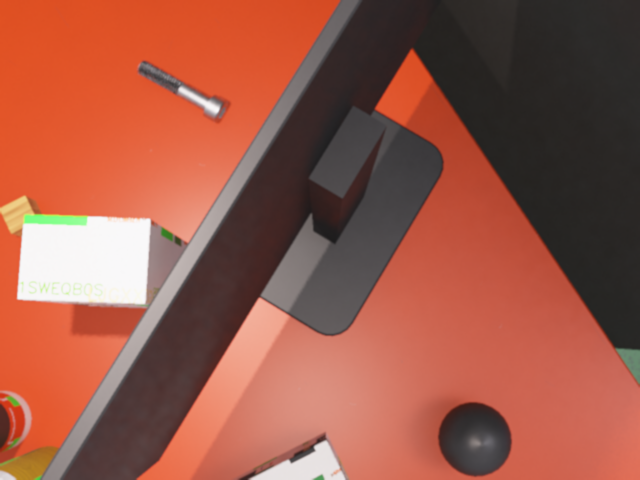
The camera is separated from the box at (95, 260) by 574 mm.
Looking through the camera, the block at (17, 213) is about 738 mm away.
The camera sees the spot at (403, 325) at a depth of 752 mm.
